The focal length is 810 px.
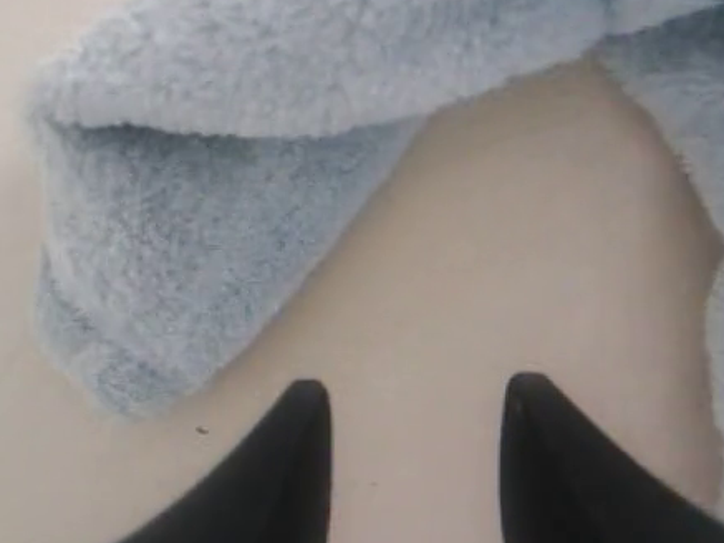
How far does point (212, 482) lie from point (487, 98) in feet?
0.421

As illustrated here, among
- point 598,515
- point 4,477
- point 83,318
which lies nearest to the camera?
point 598,515

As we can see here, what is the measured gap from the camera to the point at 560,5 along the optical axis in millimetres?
138

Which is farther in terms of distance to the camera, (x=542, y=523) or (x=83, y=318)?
(x=83, y=318)

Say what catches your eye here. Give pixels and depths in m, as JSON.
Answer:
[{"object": "light-blue fluffy towel", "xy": [305, 80], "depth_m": 0.137}, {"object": "beige table", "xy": [539, 278], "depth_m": 0.190}]

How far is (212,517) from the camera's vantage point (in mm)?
78

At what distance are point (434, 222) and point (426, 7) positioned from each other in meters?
0.066

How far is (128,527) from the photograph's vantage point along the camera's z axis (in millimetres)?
194

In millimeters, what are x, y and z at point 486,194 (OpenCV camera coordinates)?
(29, -18, 190)

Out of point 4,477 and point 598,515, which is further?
point 4,477

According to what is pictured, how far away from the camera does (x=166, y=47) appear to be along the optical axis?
14.0 cm

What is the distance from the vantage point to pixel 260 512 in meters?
0.079

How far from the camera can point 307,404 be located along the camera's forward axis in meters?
0.104

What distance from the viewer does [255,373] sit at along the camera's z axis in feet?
0.631

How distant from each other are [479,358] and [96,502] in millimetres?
94

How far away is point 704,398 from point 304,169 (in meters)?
0.107

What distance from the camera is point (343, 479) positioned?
19.2 cm

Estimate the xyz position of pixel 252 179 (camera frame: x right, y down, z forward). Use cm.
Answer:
(-2.2, -1.9, 17.0)
